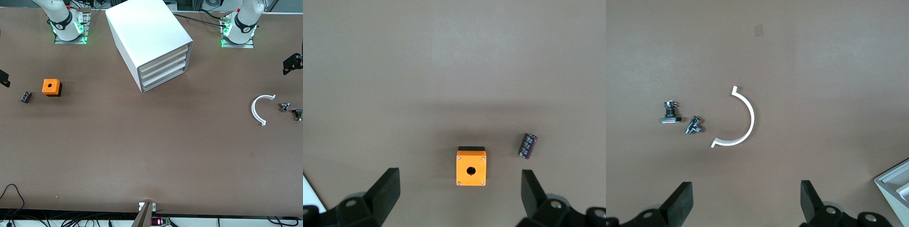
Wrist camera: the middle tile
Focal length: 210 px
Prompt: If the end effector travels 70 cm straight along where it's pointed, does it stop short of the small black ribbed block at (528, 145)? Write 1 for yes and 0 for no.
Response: 0

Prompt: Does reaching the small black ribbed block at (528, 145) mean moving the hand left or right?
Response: right

